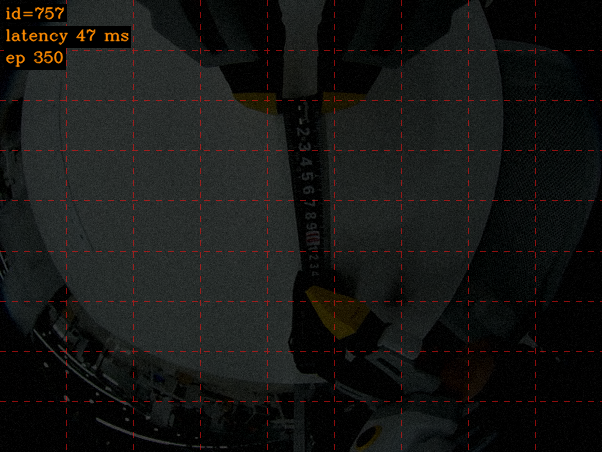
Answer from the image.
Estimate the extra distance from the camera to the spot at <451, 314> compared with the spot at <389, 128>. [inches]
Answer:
5.1in.
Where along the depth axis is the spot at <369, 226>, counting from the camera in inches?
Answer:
6.2in.
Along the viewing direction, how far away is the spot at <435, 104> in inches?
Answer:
4.5in.
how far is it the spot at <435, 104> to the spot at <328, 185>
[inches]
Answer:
4.4in.
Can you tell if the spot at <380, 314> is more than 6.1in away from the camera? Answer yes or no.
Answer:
Yes.
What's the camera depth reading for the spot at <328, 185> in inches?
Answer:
5.6in.
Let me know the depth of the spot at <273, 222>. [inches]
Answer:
6.1in.
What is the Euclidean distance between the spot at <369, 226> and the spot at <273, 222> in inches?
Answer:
3.1in.
